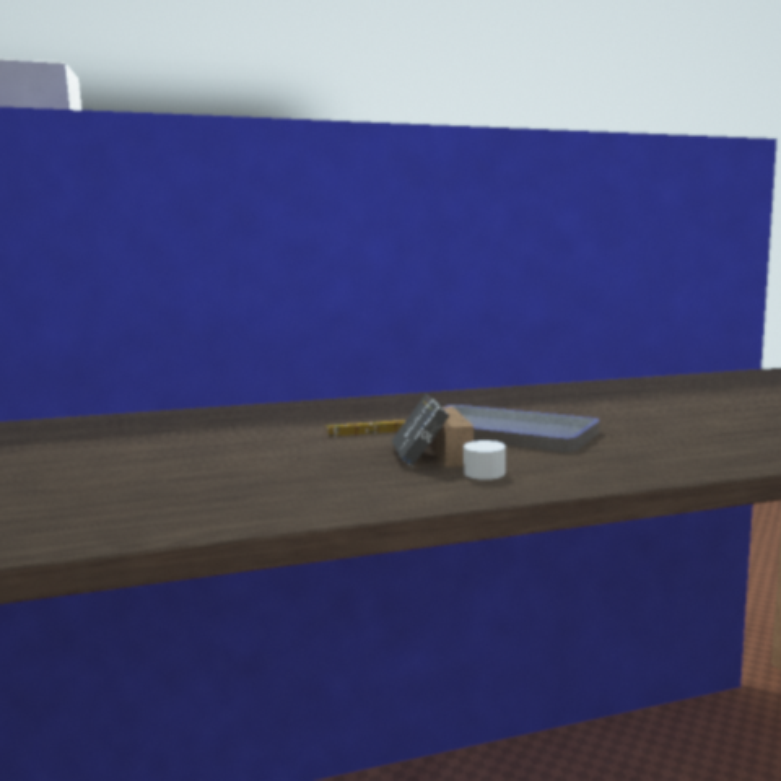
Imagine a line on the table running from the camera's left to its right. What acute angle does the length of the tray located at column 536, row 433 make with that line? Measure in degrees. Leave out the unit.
33
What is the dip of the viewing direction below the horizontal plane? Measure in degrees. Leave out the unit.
11
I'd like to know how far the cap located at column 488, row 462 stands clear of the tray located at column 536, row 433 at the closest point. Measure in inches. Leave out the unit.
3.7
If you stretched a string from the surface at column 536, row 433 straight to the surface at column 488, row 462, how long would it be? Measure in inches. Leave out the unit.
7.2
